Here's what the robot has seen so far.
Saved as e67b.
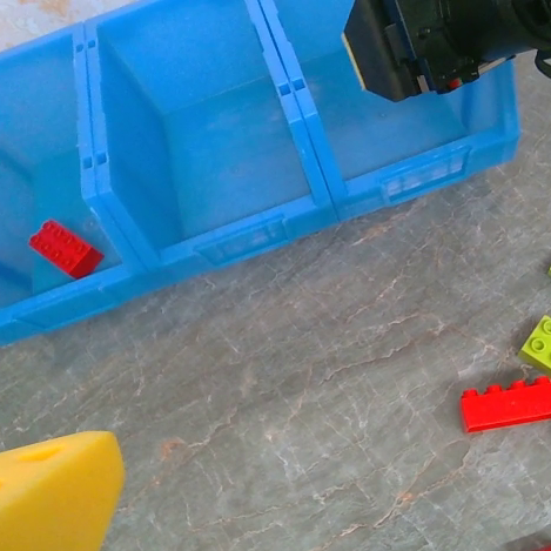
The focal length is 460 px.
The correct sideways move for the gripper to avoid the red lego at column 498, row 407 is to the left.
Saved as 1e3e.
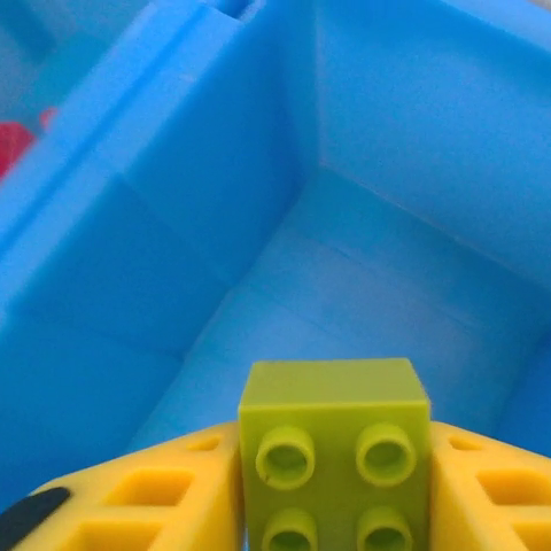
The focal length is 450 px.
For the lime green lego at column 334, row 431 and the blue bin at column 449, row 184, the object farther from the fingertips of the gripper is the blue bin.
